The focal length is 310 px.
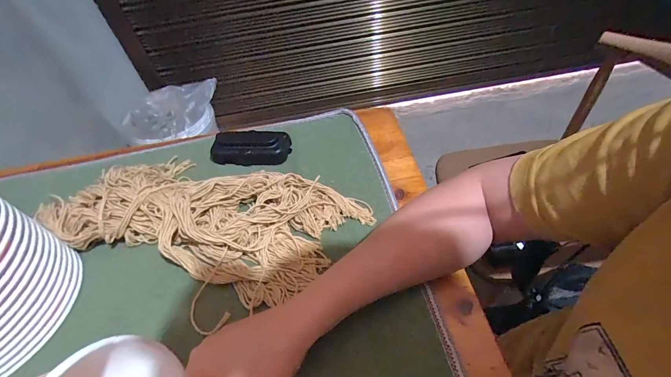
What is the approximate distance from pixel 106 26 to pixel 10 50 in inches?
16.12

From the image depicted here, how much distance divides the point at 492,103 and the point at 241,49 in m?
1.277

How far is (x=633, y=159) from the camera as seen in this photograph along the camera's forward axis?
204 millimetres

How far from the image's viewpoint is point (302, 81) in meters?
1.553

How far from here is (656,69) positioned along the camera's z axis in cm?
67.6

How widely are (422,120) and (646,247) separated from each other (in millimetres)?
1430

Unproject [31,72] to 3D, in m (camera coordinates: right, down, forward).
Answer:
(-0.886, -0.337, 0.911)

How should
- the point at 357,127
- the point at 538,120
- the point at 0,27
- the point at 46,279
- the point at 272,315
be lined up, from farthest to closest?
the point at 538,120 > the point at 0,27 > the point at 357,127 > the point at 46,279 > the point at 272,315

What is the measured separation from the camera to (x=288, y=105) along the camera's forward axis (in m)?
1.672

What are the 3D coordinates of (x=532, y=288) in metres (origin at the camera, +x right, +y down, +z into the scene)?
(0.359, 0.183, 0.572)

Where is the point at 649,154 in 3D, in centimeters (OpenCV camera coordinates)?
(19.9, -2.1, 19.8)

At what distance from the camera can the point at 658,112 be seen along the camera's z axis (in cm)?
20.6

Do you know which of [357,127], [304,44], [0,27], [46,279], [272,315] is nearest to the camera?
[272,315]

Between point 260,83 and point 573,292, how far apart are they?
1.440 metres

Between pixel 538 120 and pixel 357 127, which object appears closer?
pixel 357 127

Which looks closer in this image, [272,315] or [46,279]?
[272,315]

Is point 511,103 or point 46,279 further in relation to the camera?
point 511,103

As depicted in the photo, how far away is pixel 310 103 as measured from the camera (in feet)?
5.530

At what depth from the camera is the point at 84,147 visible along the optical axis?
106.2 cm

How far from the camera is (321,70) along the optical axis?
1492 millimetres

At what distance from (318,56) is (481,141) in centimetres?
88.8

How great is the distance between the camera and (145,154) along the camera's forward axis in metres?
0.480

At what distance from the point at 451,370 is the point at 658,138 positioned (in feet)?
0.714
